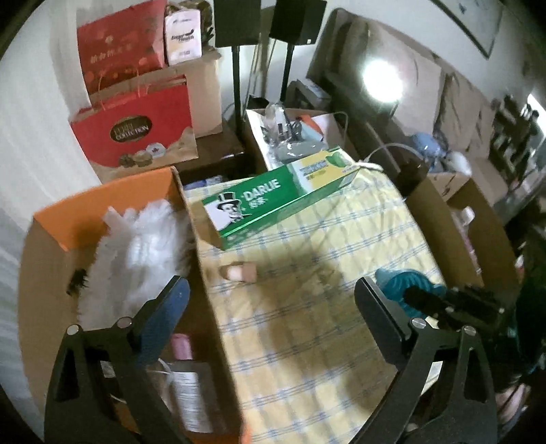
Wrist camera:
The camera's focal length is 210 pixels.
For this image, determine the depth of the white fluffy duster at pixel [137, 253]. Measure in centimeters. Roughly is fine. Roughly 17 cm.
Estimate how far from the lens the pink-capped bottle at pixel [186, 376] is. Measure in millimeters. Roughly 141 mm.
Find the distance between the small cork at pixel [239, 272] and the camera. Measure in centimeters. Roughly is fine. Roughly 22 cm.
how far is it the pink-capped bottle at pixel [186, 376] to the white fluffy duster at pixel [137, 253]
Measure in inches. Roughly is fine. Roughly 5 in.
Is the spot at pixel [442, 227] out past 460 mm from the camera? No.
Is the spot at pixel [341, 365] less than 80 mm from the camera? No.
